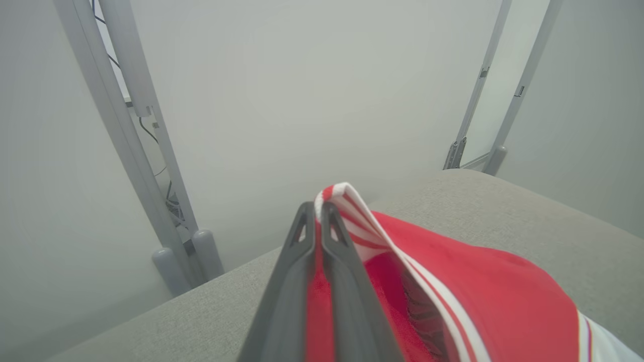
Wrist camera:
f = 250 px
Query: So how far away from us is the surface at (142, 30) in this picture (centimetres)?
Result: 32 cm
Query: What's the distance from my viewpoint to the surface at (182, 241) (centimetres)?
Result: 50 cm
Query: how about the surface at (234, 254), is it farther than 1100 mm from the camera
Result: no
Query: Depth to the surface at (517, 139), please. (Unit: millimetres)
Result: 816 mm
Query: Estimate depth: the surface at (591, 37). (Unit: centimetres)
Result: 60 cm
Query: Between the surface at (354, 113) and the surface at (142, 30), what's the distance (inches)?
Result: 17 in
